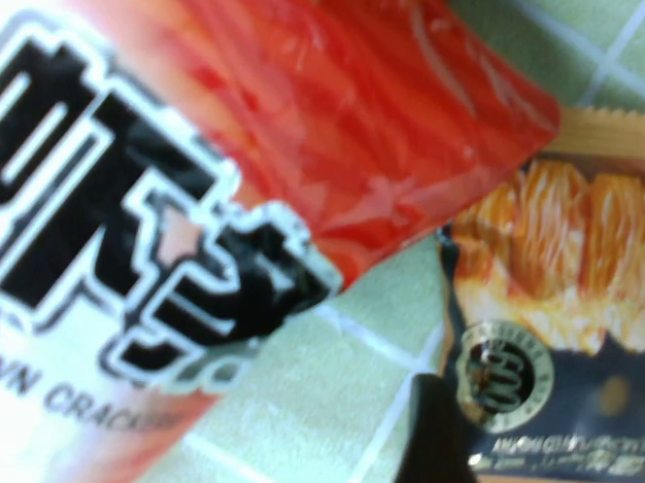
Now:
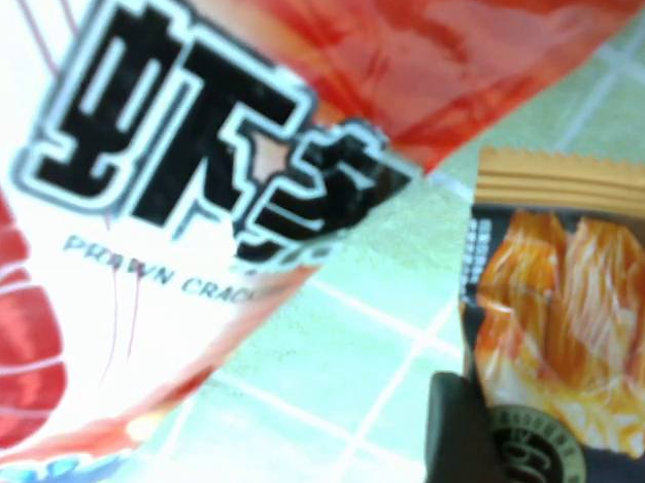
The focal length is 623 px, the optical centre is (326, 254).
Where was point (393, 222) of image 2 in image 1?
[298, 357]
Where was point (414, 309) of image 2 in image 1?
[319, 461]
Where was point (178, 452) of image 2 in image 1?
out of view
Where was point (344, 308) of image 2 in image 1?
[239, 460]
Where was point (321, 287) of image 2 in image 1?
[213, 434]
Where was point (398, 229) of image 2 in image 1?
[304, 364]
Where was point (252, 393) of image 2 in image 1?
out of view
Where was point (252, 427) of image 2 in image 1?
out of view
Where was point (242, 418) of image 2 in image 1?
out of view
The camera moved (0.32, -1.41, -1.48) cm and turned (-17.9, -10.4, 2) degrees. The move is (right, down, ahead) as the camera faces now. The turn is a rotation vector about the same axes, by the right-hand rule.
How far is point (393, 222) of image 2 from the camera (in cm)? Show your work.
In image 1: (298, 357)
Lens distortion: small
With the camera's turn undone = (298, 357) rotated by (17.9, 10.4, -2) degrees = (413, 159)
Shift in y = 159 − 222 = -63 px
Pixels from centre = 159 − 254 = -95 px
Depth = (focal length × move down − pixels from centre × move ahead) ÷ shift = (623 × (-1.41) − (-95) × (-1.48)) ÷ (-63) = (-878.43 − 140.6) ÷ (-63) = -1019.03 ÷ (-63) = 16.2 cm
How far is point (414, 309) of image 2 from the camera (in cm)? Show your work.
In image 1: (319, 461)
Lens distortion: small
With the camera's turn undone = (319, 461) rotated by (17.9, 10.4, -2) degrees = (435, 258)
Shift in y = 258 − 309 = -51 px
Pixels from centre = 258 − 254 = 4 px
Depth = (focal length × move down − pixels from centre × move ahead) ÷ shift = (623 × (-1.41) − 4 × (-1.48)) ÷ (-51) = (-878.43 − (-5.92)) ÷ (-51) = -872.51 ÷ (-51) = 17.1 cm
